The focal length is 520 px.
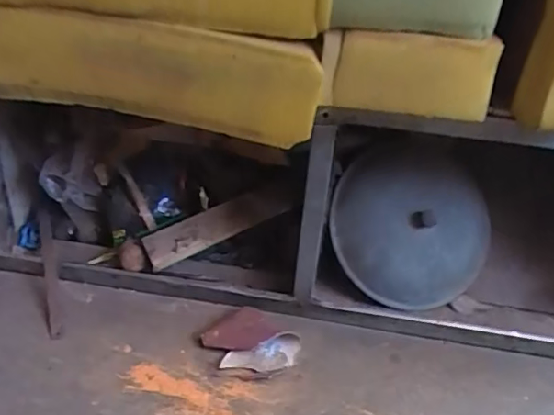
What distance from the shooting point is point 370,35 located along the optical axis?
621 millimetres

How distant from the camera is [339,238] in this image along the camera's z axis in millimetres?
870

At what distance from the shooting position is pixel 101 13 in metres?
0.615

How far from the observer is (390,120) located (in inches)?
26.65

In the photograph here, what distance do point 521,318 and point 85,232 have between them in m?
0.773

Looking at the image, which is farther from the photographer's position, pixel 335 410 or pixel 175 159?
pixel 175 159

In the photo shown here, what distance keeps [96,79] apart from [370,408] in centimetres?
57.7

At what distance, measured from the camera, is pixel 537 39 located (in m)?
0.642

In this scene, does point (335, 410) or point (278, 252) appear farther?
point (278, 252)

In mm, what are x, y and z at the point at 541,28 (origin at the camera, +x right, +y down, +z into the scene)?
(323, -219, 636)

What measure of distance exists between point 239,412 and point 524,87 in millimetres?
571

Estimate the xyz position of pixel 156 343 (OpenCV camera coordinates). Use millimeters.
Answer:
(-188, 213, 814)

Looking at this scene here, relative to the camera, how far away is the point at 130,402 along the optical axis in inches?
28.08

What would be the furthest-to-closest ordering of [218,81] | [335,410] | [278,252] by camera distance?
[278,252], [335,410], [218,81]

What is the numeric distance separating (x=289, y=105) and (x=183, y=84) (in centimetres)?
13.9

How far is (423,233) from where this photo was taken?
2.821 feet

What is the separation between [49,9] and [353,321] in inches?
25.09

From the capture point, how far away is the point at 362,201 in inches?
33.82

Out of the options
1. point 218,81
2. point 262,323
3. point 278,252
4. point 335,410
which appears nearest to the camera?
point 218,81

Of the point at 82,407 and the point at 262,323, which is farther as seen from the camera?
the point at 262,323

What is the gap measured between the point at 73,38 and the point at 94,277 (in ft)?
1.434

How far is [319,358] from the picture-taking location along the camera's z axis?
810 millimetres

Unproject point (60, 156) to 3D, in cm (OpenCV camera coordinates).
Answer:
(-35.2, -8.3, 84.5)
